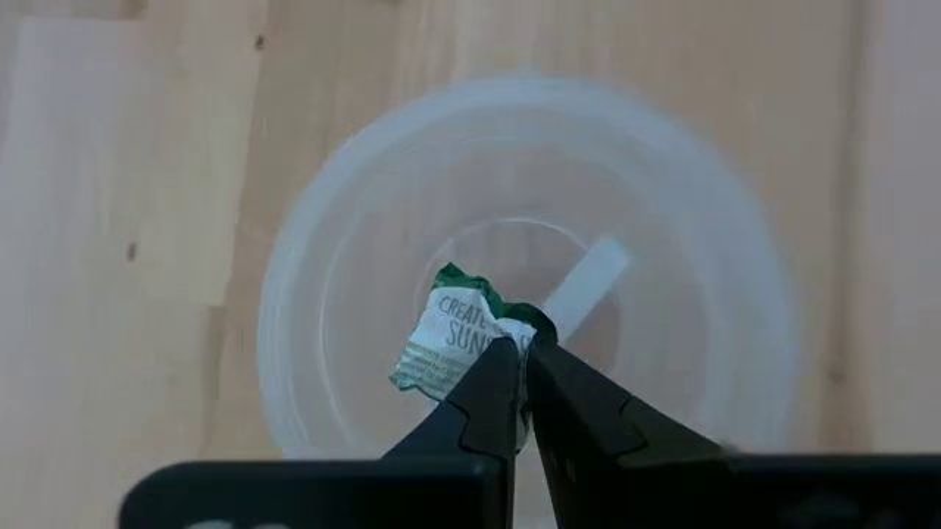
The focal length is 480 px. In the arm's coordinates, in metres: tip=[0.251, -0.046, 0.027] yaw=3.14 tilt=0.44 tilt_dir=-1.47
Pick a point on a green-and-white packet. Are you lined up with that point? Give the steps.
Green-and-white packet: at (452, 337)
Spot straight below the gripper: (513, 342)
Error right in the image: about -0.016 m
Error up in the image: about 0.003 m
Image right, in the arm's axes = (cos(yaw), sin(yaw)) = (cos(3.14), sin(3.14)) = (-1.000, 0.002)
Image up, in the arm's axes = (-sin(yaw), cos(yaw)) = (-0.002, -1.000)
Move = error right * image right + error up * image up = -0.016 * (-1.000, 0.002) + 0.003 * (-0.002, -1.000) = (0.016, -0.003) m
Goal = tip + move = (0.251, -0.046) + (0.016, -0.003) = (0.267, -0.049) m
Length of the move = sqrt(0.016^2 + (-0.003)^2) = 0.016 m
Lined up (within 0.02 m)? 0.016 < 0.02, so yes
